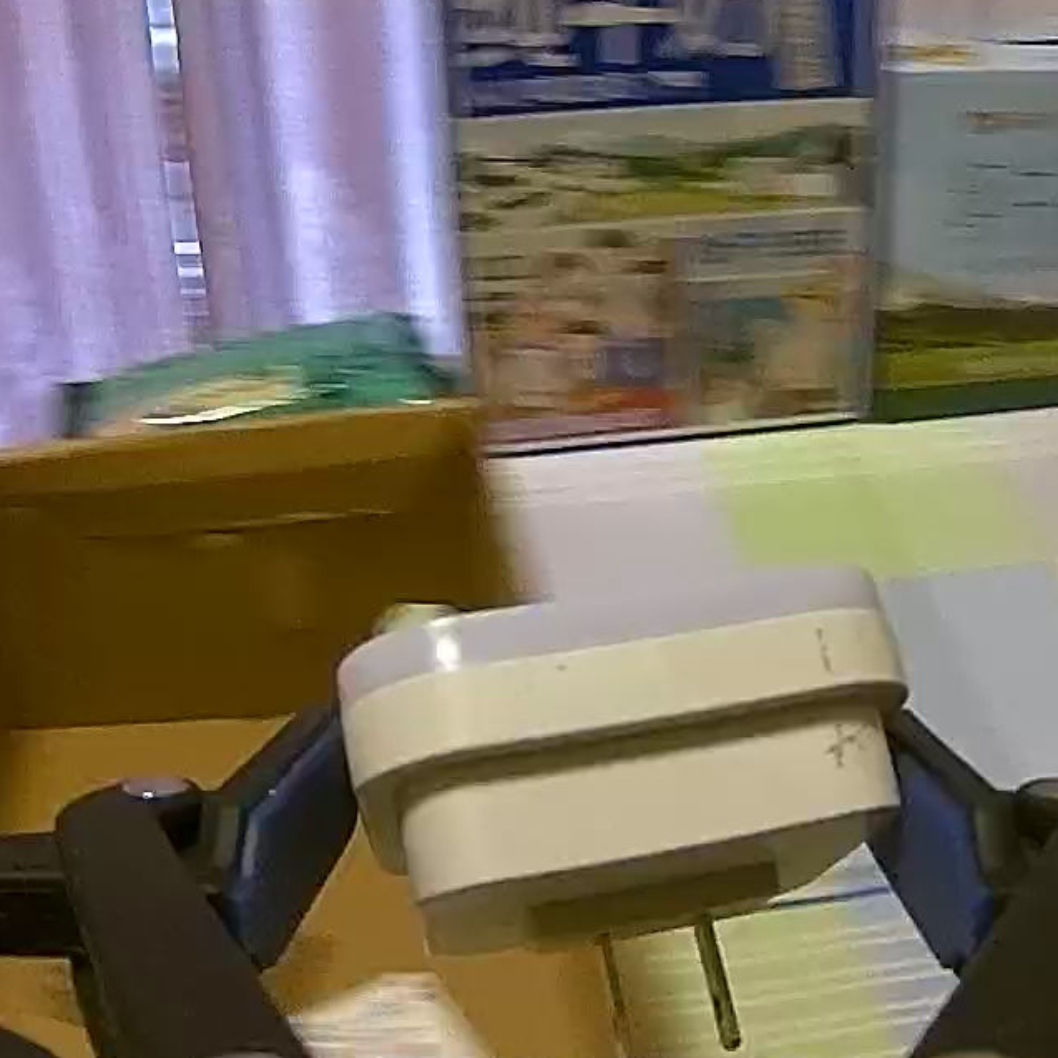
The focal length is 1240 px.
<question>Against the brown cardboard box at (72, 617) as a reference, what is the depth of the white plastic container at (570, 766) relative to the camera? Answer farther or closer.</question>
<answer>closer</answer>
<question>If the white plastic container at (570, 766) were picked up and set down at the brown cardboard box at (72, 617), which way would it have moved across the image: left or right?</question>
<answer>left</answer>
